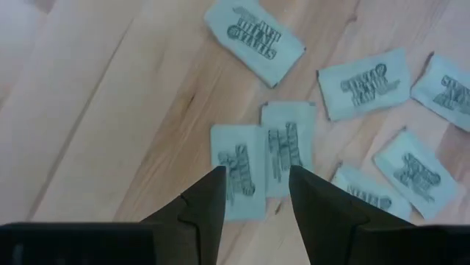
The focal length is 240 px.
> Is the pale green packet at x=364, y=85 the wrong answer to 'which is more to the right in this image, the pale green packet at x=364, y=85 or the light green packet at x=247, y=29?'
no
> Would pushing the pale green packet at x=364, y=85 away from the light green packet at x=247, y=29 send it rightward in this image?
yes
